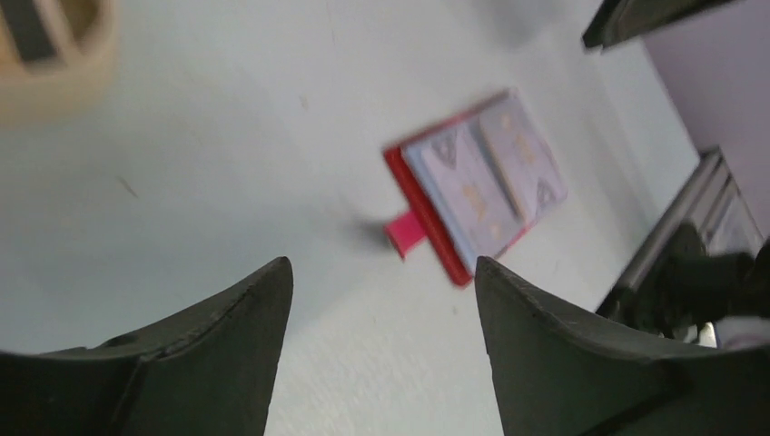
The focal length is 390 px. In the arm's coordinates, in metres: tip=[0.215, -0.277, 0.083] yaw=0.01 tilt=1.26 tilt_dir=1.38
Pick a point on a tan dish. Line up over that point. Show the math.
Tan dish: at (57, 32)
Where the gripper would land: (313, 290)
Gap right in the image ~ -0.121 m
Gap up in the image ~ 0.087 m
Image right, in the arm's axes = (cos(yaw), sin(yaw)) = (cos(0.01), sin(0.01)) = (1.000, 0.010)
Image up, in the arm's axes = (-sin(yaw), cos(yaw)) = (-0.010, 1.000)
Move = gap right * image right + gap up * image up = -0.121 * (1.000, 0.010) + 0.087 * (-0.010, 1.000) = (-0.122, 0.086) m
Goal = tip + move = (0.215, -0.277) + (-0.122, 0.086) = (0.093, -0.191) m
Distance to move = sqrt((-0.122)**2 + 0.086**2) = 0.149 m
Lined up before the move (within 0.02 m)? 0.149 >= 0.02, so no
